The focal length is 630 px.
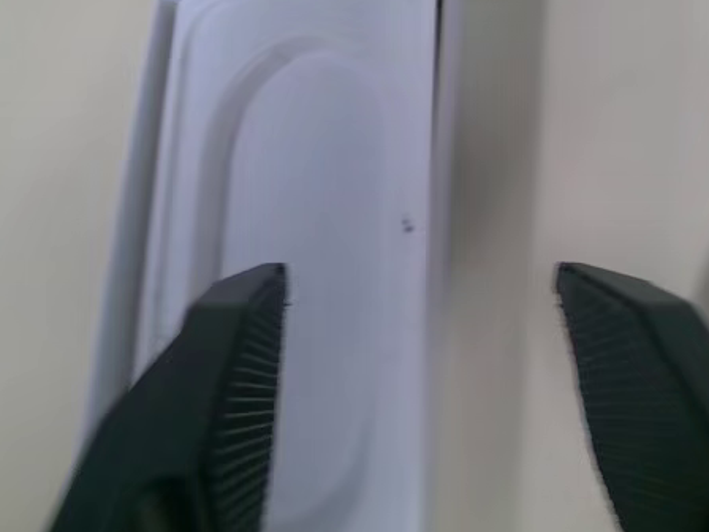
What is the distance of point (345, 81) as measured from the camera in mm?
159

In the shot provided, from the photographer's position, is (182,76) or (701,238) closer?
(701,238)

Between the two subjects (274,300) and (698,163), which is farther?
(698,163)

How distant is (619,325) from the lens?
0.078 meters

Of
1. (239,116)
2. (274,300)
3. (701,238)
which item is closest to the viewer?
(274,300)

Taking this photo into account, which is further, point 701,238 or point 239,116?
point 239,116

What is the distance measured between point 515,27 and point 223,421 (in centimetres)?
13.3

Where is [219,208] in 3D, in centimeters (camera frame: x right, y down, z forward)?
(-3.6, -1.6, 16.8)

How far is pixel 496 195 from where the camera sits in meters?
0.149

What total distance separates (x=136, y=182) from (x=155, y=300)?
0.035m

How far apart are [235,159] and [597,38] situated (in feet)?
0.327

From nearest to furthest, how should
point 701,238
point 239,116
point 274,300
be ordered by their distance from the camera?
point 274,300, point 701,238, point 239,116

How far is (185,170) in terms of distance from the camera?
170 millimetres

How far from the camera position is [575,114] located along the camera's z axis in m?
0.151

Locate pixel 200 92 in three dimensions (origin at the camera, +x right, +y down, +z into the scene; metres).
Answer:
(-0.043, -0.049, 0.173)

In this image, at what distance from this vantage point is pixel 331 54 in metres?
0.163

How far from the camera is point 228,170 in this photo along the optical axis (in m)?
0.171

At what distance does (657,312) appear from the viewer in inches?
2.93

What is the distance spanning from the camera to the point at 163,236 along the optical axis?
16.8cm

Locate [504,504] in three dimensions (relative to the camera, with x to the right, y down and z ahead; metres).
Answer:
(0.028, 0.044, 0.117)

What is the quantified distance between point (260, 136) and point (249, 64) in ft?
0.068
